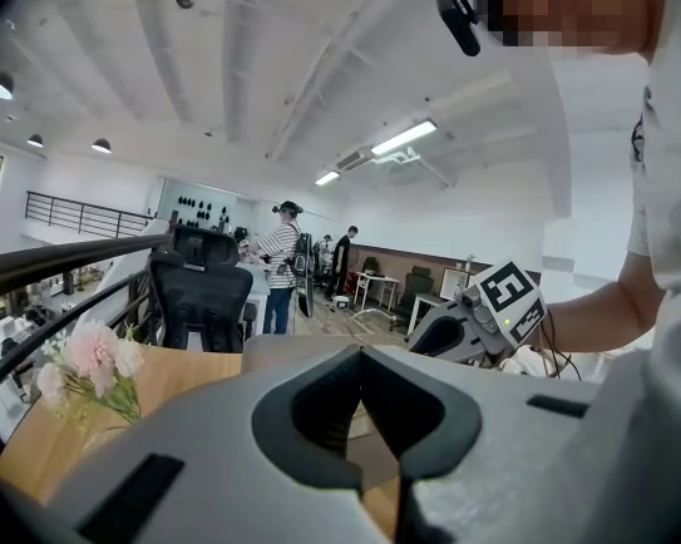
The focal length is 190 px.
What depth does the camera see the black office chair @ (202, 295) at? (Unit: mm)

roughly 815 millimeters

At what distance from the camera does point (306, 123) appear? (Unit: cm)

roughly 308.6 centimeters

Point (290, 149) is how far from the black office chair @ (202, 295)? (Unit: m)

roughly 4.882 meters

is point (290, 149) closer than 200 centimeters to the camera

no

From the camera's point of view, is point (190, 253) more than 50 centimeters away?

yes

